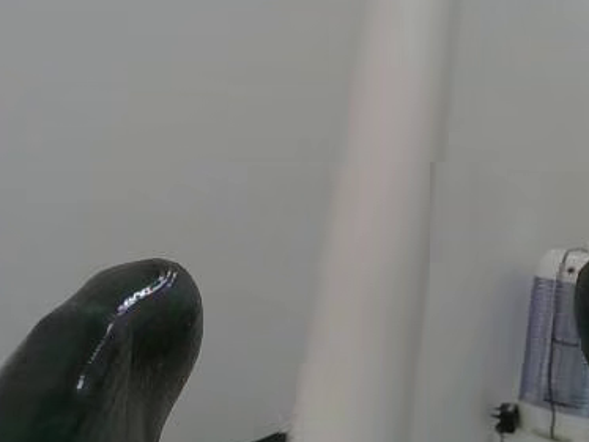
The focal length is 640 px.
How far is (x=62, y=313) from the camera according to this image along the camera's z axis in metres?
0.075

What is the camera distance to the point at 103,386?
6.5 centimetres

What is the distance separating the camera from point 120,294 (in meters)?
0.081

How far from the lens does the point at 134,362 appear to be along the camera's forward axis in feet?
0.245

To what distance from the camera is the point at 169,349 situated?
0.281 ft

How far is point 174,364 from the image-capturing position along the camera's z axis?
87mm
